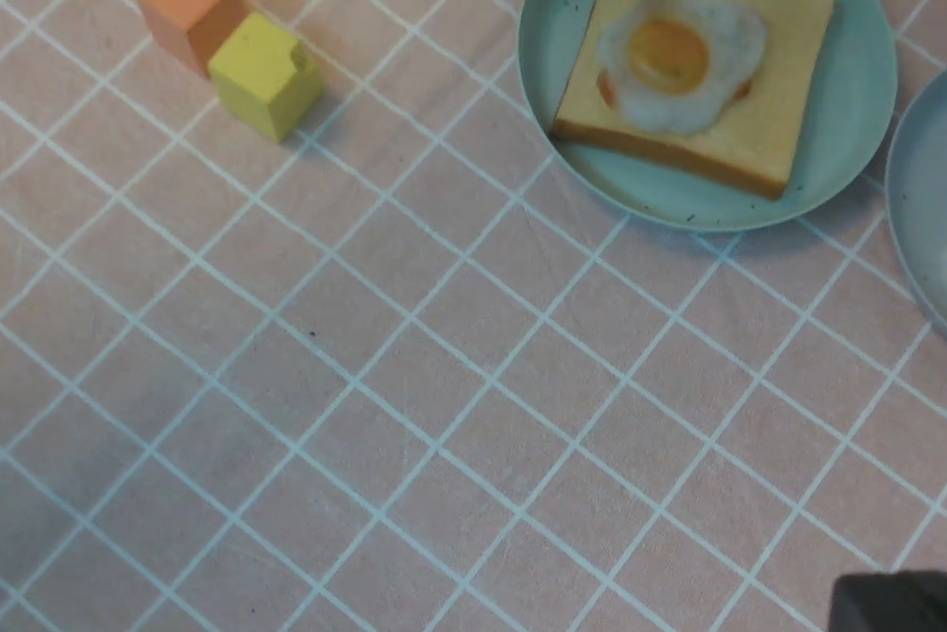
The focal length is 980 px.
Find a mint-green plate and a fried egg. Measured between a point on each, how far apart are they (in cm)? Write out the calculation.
Mint-green plate: pixel (678, 199), depth ≈ 48.3 cm
Fried egg: pixel (678, 56), depth ≈ 47.3 cm
Gap across the image ≈ 6.6 cm
Depth gap = 48.3 - 47.3 = 1.0 cm
Straight-line distance = √(gap across the image² + depth gap²) = √(6.6² + 1.0²) = 6.7 cm
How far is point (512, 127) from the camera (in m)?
0.491
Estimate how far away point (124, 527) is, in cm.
42.8
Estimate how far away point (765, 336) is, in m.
0.468
